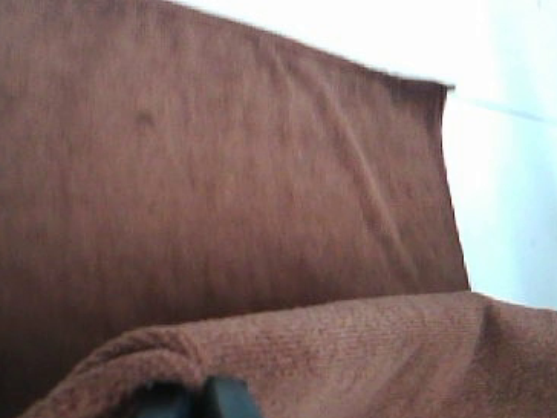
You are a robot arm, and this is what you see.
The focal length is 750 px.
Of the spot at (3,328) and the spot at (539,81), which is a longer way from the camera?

the spot at (539,81)

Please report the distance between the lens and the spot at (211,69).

12.9 inches

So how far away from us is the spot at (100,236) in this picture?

10.5 inches

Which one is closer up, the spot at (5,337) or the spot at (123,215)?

the spot at (5,337)

